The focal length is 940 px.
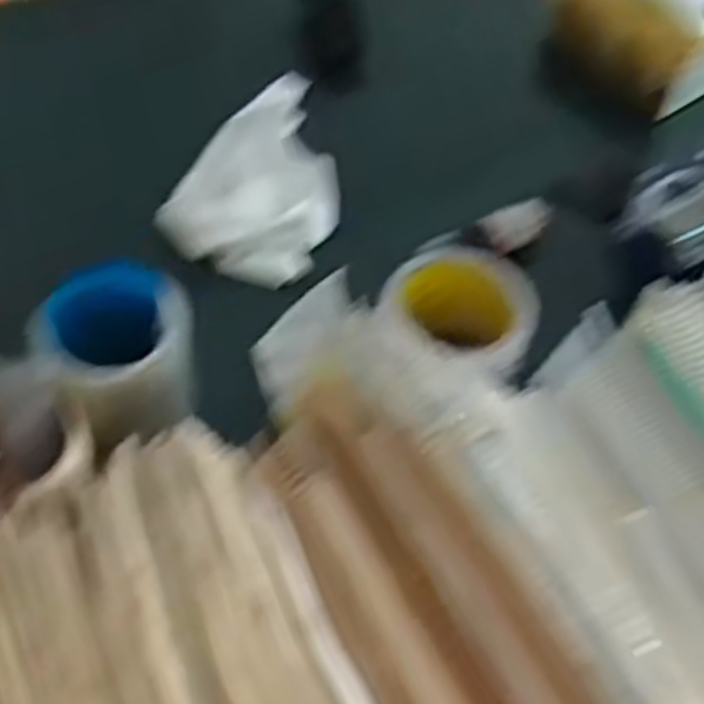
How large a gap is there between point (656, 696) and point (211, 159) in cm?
53.4

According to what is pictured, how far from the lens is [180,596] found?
50.1 cm

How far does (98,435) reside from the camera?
0.592 m

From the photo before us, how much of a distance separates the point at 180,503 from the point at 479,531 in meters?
0.170

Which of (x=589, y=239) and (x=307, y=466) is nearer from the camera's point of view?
(x=307, y=466)

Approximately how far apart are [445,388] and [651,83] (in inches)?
17.71

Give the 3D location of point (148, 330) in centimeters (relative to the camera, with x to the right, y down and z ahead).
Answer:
(-13.0, -1.4, 59.8)

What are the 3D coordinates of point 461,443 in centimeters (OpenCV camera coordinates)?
(6.5, 5.4, 55.6)

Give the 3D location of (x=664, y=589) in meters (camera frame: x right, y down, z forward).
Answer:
(0.172, 0.131, 0.522)

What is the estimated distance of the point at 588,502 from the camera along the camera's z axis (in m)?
0.547

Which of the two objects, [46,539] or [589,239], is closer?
[46,539]

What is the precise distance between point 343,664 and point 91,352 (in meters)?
0.246

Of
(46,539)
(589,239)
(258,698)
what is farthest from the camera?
(589,239)

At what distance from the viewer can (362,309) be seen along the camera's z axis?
61.6cm

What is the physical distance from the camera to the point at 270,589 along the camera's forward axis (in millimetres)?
506

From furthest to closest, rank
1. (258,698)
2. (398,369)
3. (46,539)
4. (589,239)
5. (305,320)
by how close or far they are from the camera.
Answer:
1. (589,239)
2. (305,320)
3. (398,369)
4. (46,539)
5. (258,698)

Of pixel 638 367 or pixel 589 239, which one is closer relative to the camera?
pixel 638 367

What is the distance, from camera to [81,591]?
50.2cm

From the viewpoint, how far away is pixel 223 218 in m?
0.752

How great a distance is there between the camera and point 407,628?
50.1cm

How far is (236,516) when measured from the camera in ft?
1.739

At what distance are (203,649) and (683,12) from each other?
0.660m
